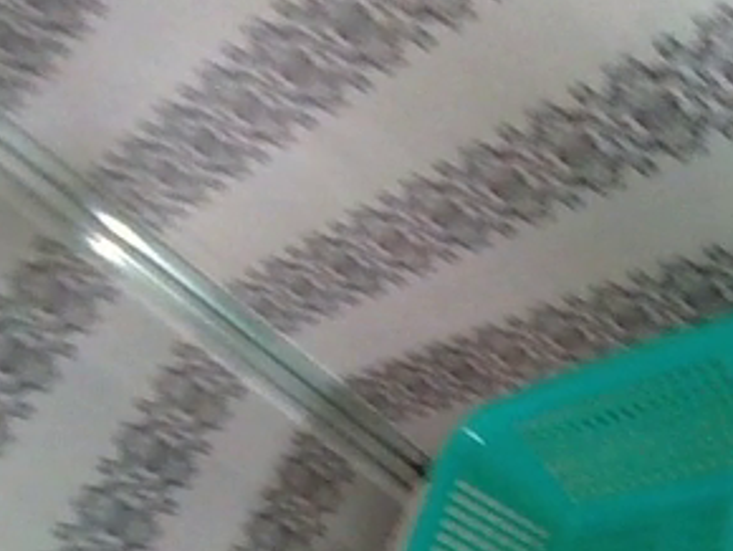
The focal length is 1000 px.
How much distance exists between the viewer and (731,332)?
52.2 centimetres

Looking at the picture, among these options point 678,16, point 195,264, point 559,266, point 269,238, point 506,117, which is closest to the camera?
point 678,16

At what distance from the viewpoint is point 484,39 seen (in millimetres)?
559

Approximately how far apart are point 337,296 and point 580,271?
0.724ft

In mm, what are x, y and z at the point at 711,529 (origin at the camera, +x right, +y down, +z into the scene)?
(207, 152, 565)

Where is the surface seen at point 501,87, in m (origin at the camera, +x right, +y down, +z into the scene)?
(0.078, -0.106, 0.578)

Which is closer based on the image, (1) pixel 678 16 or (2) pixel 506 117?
(1) pixel 678 16

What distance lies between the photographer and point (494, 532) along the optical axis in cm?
64.9

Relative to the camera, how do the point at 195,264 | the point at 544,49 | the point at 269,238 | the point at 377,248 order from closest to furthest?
1. the point at 544,49
2. the point at 377,248
3. the point at 269,238
4. the point at 195,264

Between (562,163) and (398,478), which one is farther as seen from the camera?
(398,478)

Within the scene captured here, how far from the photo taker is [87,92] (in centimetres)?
74.4

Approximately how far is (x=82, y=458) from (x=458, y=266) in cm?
32.9

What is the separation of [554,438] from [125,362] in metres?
0.37

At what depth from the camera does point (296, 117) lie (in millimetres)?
672

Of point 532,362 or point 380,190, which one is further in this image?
point 532,362

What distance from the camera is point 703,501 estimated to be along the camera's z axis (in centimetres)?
58.5

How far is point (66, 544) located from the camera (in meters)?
0.76

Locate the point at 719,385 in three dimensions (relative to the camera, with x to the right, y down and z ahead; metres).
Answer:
(0.201, 0.062, 0.547)

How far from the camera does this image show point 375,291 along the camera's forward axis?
780 mm

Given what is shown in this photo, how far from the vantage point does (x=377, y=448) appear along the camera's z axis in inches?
36.31

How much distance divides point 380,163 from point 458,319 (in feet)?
0.49

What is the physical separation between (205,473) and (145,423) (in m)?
0.07

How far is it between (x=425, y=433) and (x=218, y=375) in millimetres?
193
